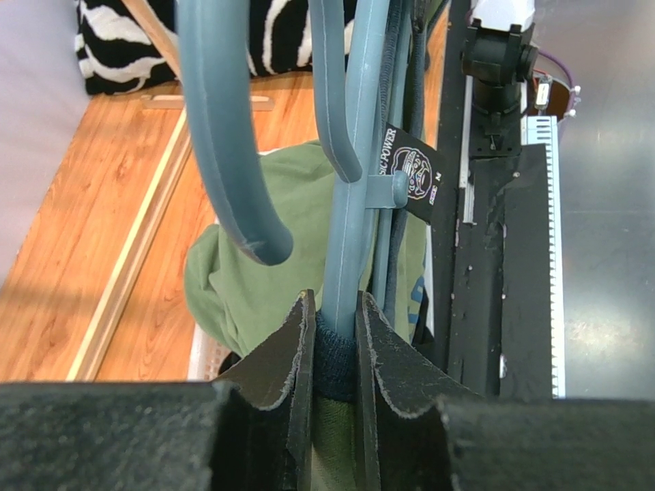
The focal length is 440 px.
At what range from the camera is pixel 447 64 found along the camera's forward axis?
0.724m

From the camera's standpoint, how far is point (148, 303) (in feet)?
2.216

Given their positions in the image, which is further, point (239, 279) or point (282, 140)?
point (282, 140)

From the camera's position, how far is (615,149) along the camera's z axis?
1.902 ft

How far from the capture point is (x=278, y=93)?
791 mm

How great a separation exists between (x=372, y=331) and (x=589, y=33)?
30.40 inches

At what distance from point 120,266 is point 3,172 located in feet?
0.973

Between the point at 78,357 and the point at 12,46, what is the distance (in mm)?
551

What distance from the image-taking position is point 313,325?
11.3cm

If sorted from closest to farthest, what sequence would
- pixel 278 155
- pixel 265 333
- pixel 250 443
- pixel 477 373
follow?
pixel 250 443
pixel 265 333
pixel 278 155
pixel 477 373

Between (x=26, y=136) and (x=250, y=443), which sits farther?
(x=26, y=136)

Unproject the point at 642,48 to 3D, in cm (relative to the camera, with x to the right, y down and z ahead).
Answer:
(46.4, -29.0, 63.5)

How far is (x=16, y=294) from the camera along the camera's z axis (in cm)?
75.3

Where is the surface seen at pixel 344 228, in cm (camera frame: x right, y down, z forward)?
(0.5, -0.5, 13.1)

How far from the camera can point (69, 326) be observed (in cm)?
69.6

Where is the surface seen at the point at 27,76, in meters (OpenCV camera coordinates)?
(-0.532, -0.300, 0.796)

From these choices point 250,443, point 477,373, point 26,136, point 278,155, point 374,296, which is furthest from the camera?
point 26,136

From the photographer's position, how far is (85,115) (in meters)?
0.906

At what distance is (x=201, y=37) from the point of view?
0.066 meters

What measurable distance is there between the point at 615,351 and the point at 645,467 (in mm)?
551

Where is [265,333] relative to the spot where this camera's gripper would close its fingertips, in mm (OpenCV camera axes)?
(-58, 58, 245)

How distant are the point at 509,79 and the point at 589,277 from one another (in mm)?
266

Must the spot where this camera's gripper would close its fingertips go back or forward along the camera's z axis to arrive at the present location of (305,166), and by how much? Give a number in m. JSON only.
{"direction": "forward", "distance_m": 0.306}

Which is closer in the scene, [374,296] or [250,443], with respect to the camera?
[250,443]

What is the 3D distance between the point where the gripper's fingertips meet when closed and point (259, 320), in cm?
25.7

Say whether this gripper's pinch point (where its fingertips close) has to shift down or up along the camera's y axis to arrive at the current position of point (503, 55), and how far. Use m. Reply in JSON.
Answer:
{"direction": "up", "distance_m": 0.252}

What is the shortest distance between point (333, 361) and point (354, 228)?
1.52 inches
